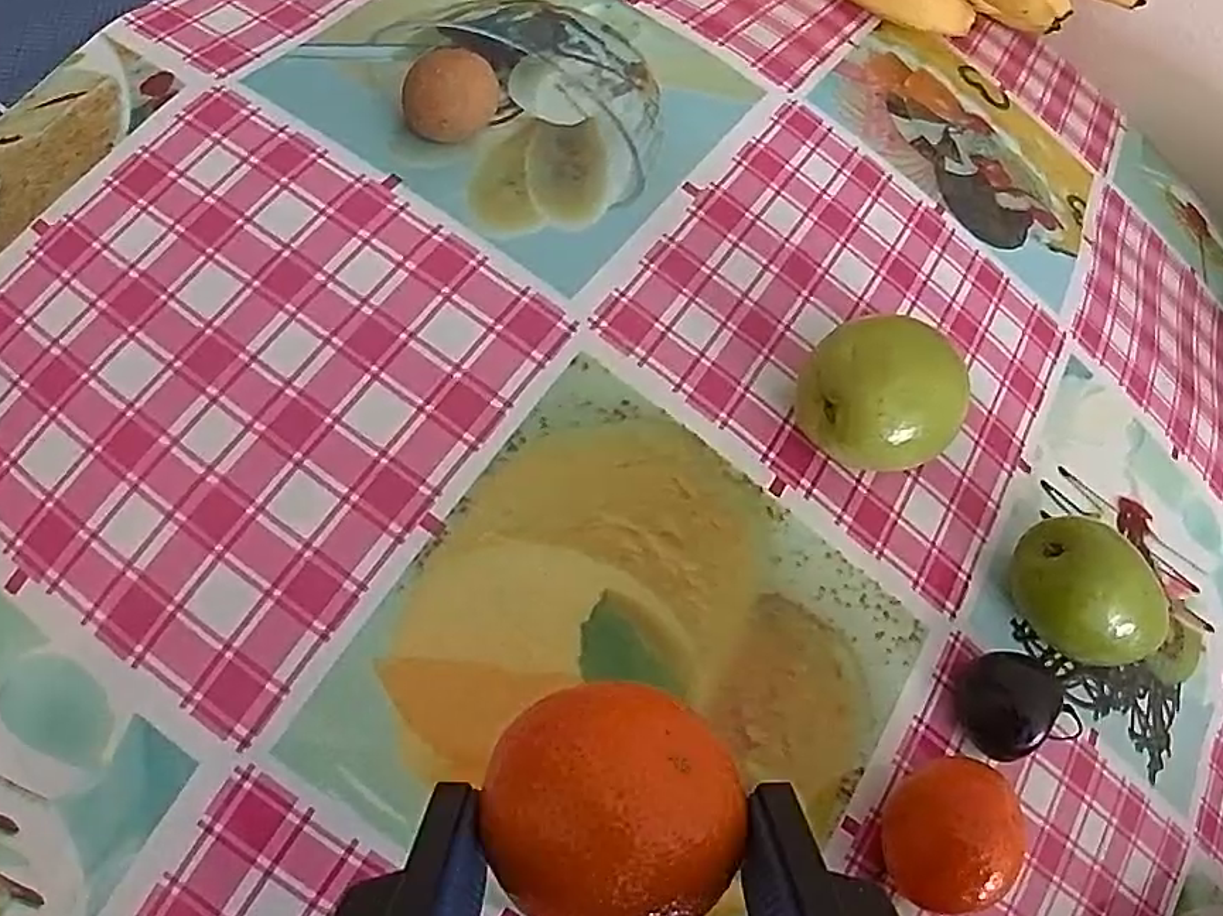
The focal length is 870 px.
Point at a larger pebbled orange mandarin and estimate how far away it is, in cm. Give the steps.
Location: (612, 812)
Endpoints: (479, 822), (746, 805)
Size in the image = sqrt((746 - 479)^2 + (822 - 805)^2) = 268 px
Actual size: about 3.5 cm
Depth = focal length * actual size / size in the image = 870 * 3.5 / 268 = 11.4 cm
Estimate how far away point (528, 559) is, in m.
0.186
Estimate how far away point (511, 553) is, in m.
0.185
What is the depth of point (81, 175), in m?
0.173
